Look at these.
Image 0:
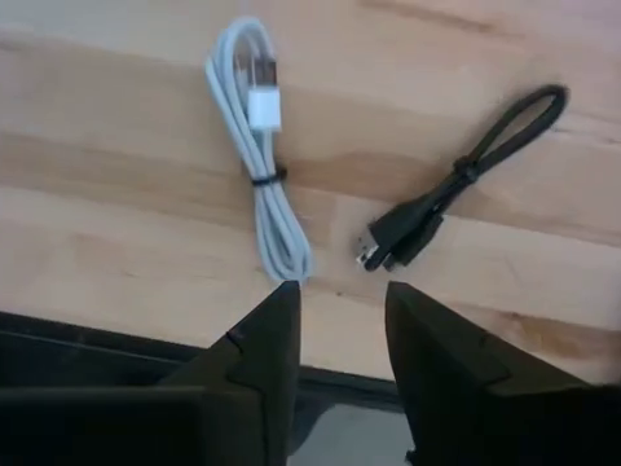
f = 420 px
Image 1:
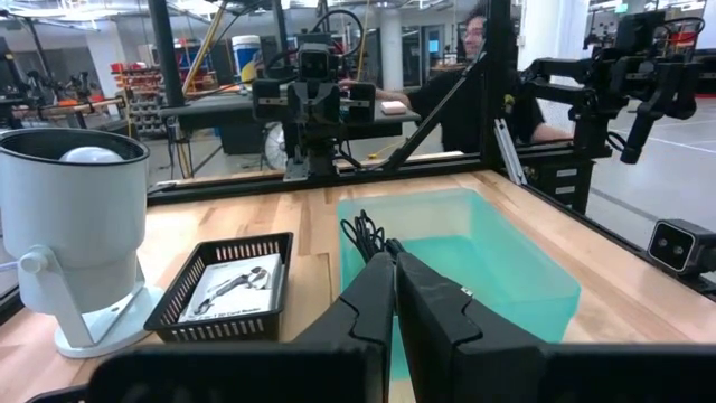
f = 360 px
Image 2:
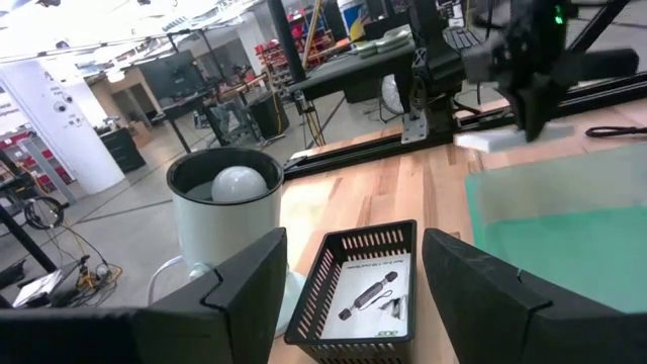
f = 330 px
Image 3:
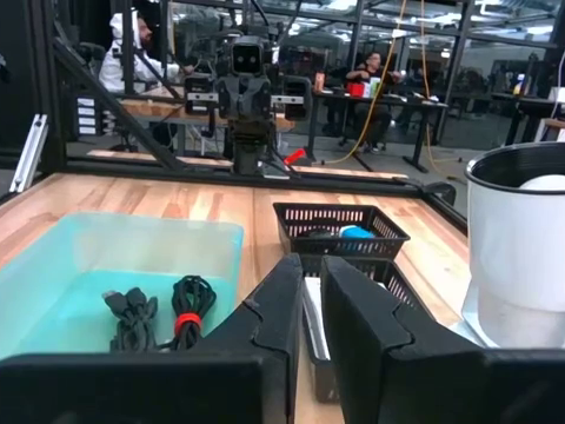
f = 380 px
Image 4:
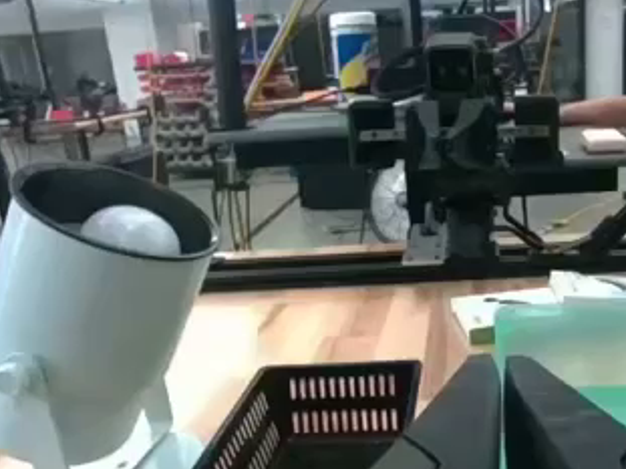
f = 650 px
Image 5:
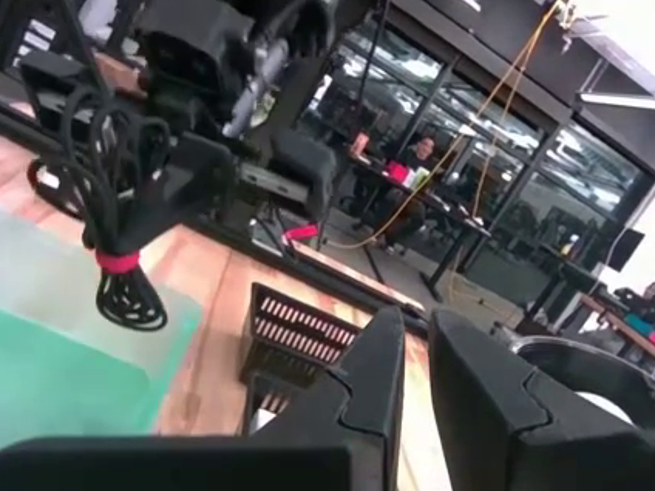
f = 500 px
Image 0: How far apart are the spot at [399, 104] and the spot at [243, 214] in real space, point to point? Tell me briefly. Around 8.9 cm.
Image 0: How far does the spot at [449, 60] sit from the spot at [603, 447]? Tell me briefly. Roughly 17.6 cm.
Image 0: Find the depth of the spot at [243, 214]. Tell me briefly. Roughly 20.7 cm.
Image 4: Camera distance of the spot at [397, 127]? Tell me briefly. Looks like 59.3 cm.
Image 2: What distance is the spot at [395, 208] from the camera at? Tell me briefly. 52.6 cm, roughly.
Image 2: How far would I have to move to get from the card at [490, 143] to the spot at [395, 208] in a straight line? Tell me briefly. Roughly 17.8 cm.
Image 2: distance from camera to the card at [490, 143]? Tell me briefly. 40.3 cm, roughly.
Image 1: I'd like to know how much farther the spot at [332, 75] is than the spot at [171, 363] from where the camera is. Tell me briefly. 53.6 cm behind.
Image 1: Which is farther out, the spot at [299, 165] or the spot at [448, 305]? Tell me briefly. The spot at [299, 165] is the farther one.
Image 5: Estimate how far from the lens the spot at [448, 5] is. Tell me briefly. The camera is 382.3 cm from the spot at [448, 5].
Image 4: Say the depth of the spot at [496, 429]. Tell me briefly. The camera is 7.4 cm from the spot at [496, 429].
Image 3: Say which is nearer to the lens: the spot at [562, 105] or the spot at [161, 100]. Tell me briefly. The spot at [161, 100] is closer.
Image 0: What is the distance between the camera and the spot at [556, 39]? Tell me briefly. Close to 18.1 cm.
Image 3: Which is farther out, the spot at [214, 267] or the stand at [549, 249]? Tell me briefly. The spot at [214, 267], it's more distant.
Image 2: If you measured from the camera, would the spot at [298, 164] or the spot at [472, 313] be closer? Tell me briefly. The spot at [472, 313] sits closer.
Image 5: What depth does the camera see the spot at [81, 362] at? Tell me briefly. It's 37.6 cm away.
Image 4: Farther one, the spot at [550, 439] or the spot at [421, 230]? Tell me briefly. Probably the spot at [421, 230].
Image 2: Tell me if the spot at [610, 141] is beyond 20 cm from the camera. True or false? True
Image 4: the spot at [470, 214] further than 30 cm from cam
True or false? True
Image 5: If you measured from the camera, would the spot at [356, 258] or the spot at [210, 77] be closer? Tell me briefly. Closer: the spot at [210, 77]
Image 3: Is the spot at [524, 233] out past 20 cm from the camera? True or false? True
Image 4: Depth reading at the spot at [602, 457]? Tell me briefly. Estimated at 6.3 cm.
